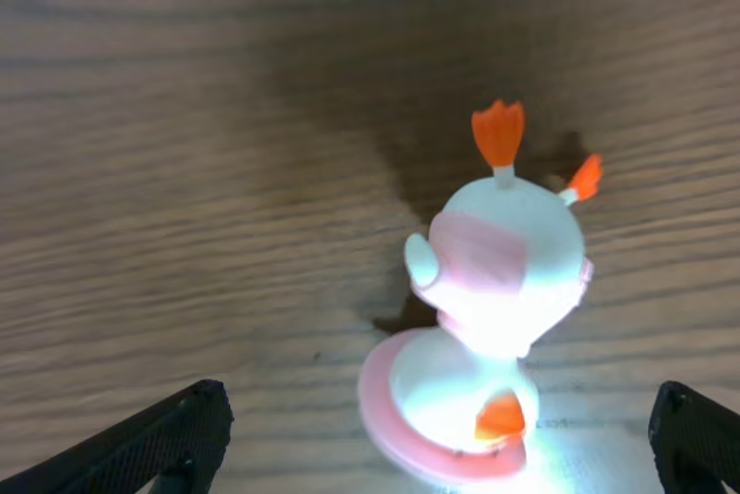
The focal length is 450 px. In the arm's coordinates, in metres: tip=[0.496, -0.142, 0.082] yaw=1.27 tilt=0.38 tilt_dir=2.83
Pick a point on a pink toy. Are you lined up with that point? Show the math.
Pink toy: pixel (500, 269)
Going straight down, the gripper lands at: (428, 337)
Gap right in the picture ≈ 0.020 m
Gap up in the picture ≈ 0.025 m
Picture right, in the arm's axes = (cos(yaw), sin(yaw)) = (cos(1.27), sin(1.27)) = (0.296, 0.955)
Picture up, in the arm's axes = (-sin(yaw), cos(yaw)) = (-0.955, 0.296)
Move = gap right * picture right + gap up * picture up = 0.020 * (0.296, 0.955) + 0.025 * (-0.955, 0.296) = (-0.018, 0.026) m
Goal = tip + move = (0.496, -0.142) + (-0.018, 0.026) = (0.478, -0.116) m
Length of the move = sqrt((-0.018)^2 + 0.026^2) = 0.032 m
Lined up (within 0.02 m)? 0.032 >= 0.02, so no
